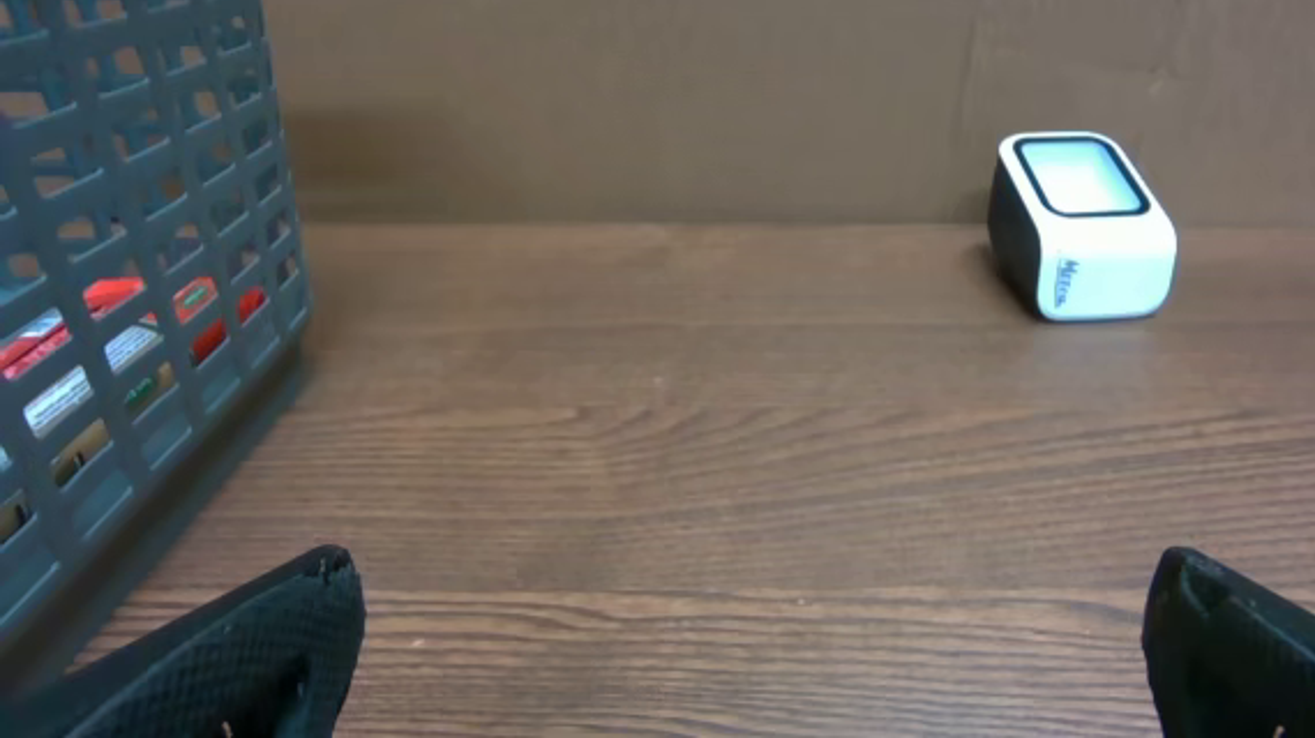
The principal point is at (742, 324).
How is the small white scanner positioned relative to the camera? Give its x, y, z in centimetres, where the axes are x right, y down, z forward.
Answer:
(21.1, -5.2, 45.7)
